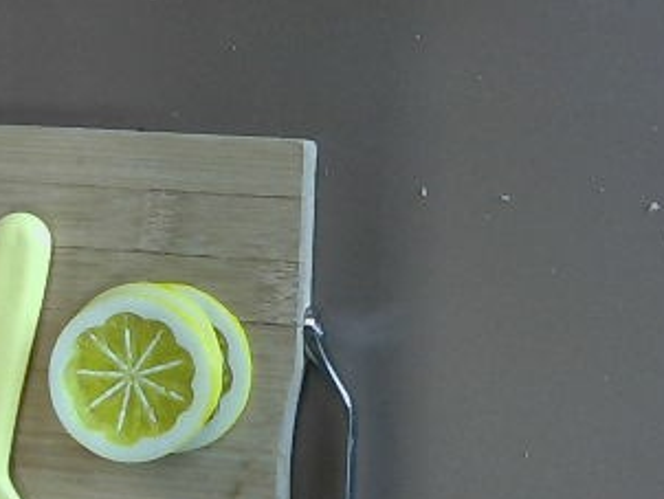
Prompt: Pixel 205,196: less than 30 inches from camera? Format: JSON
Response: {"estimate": true}

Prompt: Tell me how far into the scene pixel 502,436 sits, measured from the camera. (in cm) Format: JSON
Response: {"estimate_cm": 36.6}

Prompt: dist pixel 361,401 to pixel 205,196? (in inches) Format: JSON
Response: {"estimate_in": 3.7}

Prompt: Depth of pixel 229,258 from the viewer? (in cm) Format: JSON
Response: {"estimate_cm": 36.2}

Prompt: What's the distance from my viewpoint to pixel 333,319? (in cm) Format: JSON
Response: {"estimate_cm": 37.4}

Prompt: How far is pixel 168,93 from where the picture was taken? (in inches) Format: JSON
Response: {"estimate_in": 14.9}

